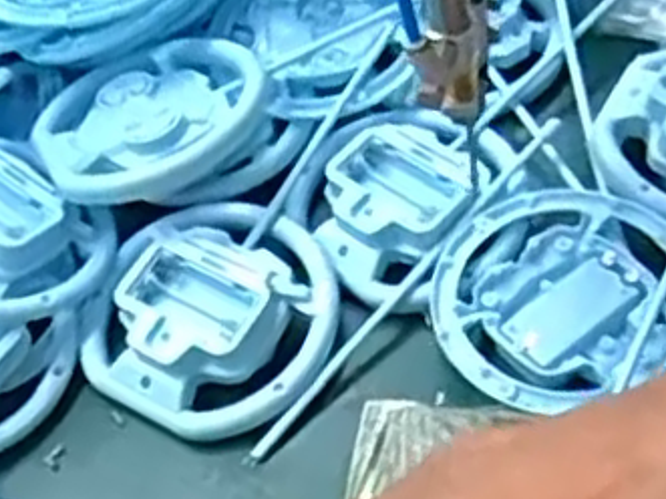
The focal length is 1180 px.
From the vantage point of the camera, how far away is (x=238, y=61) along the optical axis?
514 millimetres

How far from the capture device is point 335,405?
45.9cm

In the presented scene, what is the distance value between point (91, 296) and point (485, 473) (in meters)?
0.216

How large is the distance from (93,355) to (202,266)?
0.186 feet

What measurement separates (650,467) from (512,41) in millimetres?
289

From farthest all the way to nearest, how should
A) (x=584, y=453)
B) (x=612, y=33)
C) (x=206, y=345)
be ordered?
(x=612, y=33)
(x=206, y=345)
(x=584, y=453)

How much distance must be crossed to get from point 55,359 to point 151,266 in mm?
54

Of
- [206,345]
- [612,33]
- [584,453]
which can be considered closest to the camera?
[584,453]

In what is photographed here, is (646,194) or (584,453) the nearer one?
(584,453)

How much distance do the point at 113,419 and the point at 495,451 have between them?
0.180m

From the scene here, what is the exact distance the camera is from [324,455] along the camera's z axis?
44.5cm

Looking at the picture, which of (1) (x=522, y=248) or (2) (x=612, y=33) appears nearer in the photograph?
(1) (x=522, y=248)

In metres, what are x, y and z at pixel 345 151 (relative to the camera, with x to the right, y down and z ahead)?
(0.005, -0.042, 0.508)

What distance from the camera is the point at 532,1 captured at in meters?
0.577

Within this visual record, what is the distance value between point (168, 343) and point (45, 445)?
6.4 cm

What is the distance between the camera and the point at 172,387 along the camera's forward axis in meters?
0.461

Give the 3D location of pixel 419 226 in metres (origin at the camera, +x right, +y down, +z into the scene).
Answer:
(0.036, -0.010, 0.483)

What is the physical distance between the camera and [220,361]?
454 mm

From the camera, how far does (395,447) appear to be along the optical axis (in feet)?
1.380

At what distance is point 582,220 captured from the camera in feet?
1.581

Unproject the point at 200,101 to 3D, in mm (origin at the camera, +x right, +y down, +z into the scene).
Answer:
(-57, -63, 505)

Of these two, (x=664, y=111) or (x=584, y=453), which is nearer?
(x=584, y=453)

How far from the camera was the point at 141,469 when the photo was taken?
1.489ft
